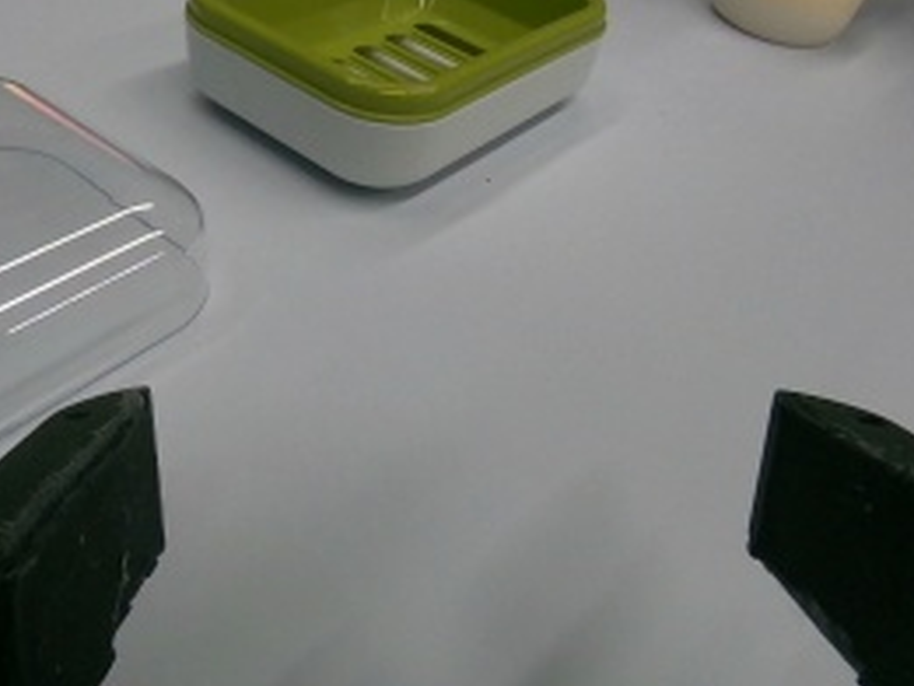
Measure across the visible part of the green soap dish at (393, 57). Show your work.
True span: about 13.5 cm
Edge pixels: (194, 73), (586, 73)
Span in the image = 586 - 194 = 392 px
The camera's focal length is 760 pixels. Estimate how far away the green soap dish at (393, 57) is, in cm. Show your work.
Depth = focal length * true span / span in the image = 760 * 13.5 / 392 = 26.2 cm
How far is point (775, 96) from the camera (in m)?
0.323
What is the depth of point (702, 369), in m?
0.207
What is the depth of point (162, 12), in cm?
29.4
